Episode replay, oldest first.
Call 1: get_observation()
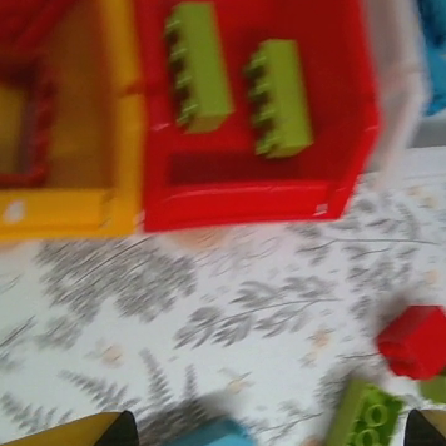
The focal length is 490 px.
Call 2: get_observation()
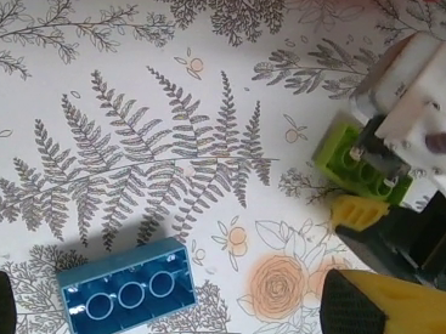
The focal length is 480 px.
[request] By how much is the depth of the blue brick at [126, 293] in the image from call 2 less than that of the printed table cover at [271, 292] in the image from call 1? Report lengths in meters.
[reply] 0.074
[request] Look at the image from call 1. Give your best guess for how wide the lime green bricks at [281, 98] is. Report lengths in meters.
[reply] 0.032
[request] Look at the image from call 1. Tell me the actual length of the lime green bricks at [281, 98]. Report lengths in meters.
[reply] 0.068
